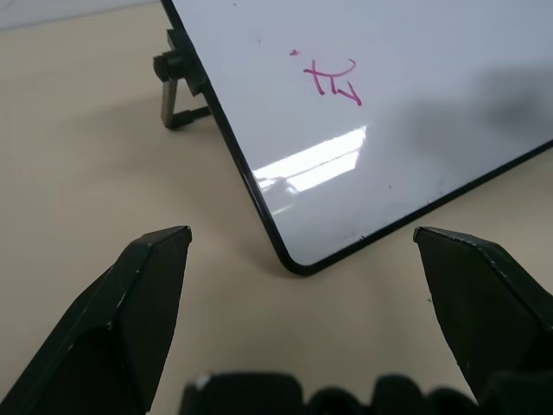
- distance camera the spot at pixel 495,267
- The depth is 0.070 metres.
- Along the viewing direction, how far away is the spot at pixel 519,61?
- I'd estimate 0.230 metres.
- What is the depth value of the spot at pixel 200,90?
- About 0.170 metres.
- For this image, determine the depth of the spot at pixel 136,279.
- Roughly 0.066 metres from the viewpoint.
